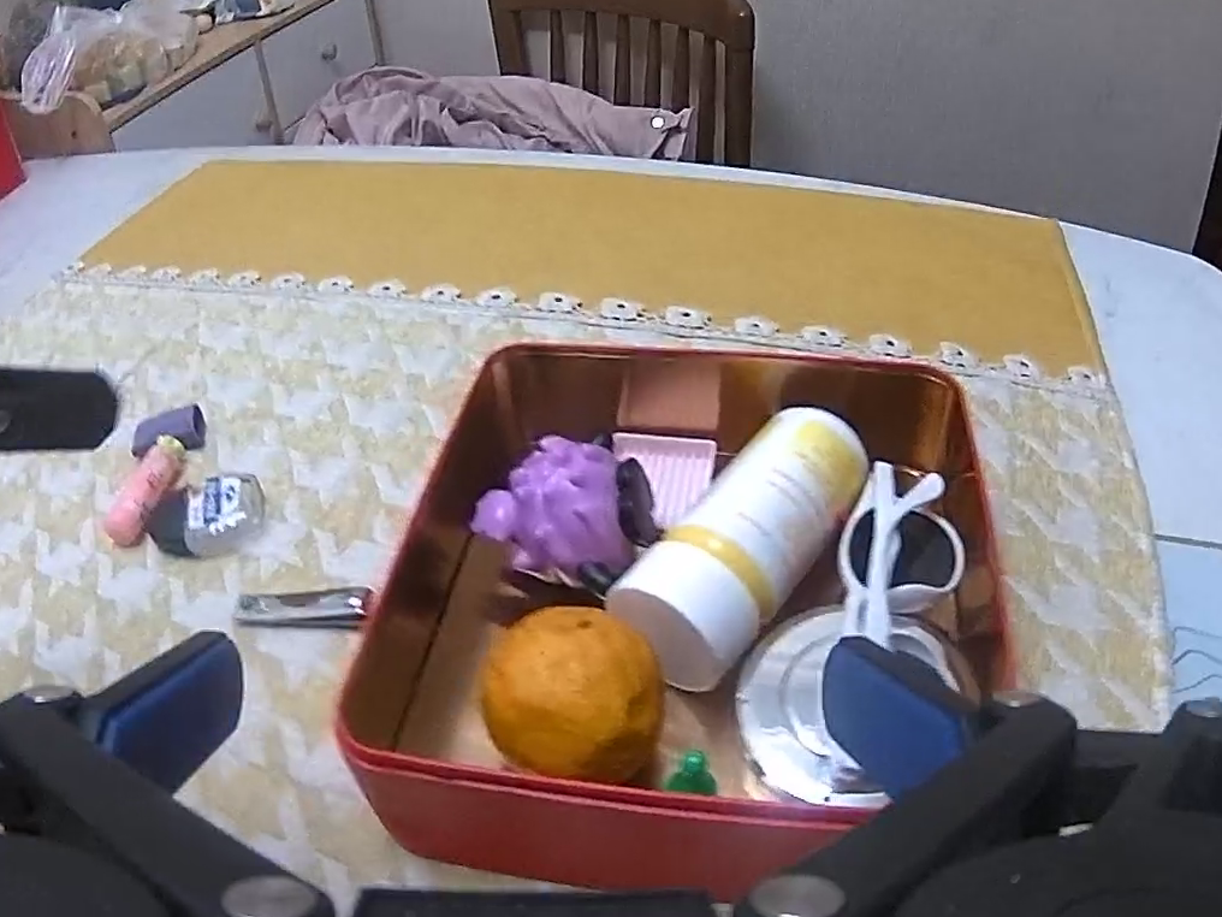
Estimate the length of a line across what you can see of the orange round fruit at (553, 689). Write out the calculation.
Real size ~ 5.3 cm
Opposite edges: (477, 680), (664, 704)
Size in pixels = sqrt((664 - 477)**2 + (704 - 680)**2) = 189 px
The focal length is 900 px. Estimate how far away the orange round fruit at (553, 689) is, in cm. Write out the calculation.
Distance = focal length * real size / size in pixels = 900 * 5.3 / 189 = 25.2 cm
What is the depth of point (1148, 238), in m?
1.091
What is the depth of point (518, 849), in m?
0.232
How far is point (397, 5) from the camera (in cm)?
126.3
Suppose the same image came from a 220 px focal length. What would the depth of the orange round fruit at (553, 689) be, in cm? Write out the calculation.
Distance = focal length * real size / size in pixels = 220 * 5.3 / 189 = 6.2 cm
